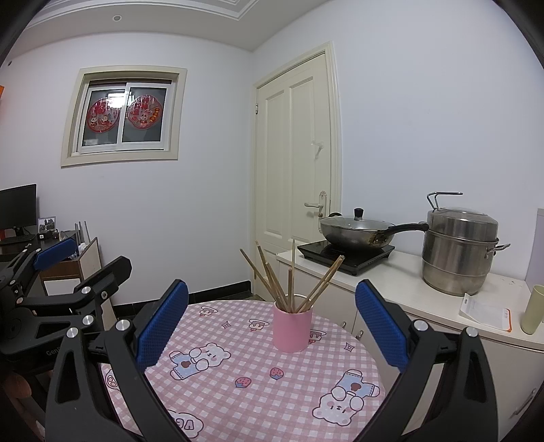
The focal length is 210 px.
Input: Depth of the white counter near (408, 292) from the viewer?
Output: roughly 480 millimetres
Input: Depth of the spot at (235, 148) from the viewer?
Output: roughly 1796 millimetres
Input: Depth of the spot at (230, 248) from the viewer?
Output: roughly 1903 millimetres
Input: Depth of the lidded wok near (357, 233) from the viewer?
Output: roughly 676 millimetres
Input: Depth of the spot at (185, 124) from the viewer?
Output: roughly 1517 millimetres
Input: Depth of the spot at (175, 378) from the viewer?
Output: roughly 281 millimetres
